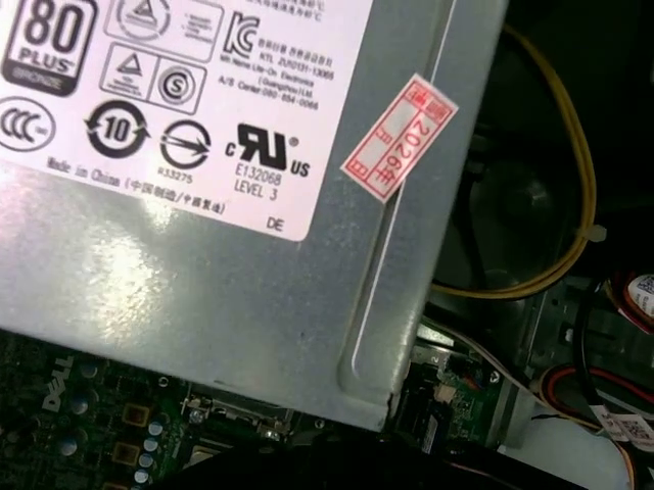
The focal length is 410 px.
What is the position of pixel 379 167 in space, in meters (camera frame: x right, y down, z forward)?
(0.007, -0.010, 0.049)

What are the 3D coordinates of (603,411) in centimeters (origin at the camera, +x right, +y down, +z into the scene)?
(9.1, 5.3, 13.0)

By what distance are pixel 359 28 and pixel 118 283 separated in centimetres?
4.2

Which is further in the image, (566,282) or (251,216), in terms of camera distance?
(566,282)

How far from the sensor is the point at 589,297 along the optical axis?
0.14m

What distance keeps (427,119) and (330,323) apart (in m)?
0.03

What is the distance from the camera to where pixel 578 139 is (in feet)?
0.39

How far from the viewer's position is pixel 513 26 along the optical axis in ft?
0.38

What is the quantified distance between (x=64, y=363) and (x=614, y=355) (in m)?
0.27

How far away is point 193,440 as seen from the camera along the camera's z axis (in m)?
0.19

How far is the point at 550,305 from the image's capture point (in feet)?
0.66

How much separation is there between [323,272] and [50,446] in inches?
8.12

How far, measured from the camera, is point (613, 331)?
0.664 ft

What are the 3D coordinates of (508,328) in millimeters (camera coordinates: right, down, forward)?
(93, 40, 205)

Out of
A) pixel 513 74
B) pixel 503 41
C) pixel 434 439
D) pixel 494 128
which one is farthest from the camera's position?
pixel 494 128

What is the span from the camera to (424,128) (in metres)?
0.05

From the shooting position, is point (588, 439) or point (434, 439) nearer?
point (434, 439)

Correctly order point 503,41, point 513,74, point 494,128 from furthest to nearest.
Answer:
1. point 494,128
2. point 513,74
3. point 503,41

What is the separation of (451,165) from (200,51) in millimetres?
33

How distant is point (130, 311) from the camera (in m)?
0.05

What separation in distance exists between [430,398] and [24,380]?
0.610 ft

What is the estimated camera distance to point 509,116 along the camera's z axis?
18.0 centimetres
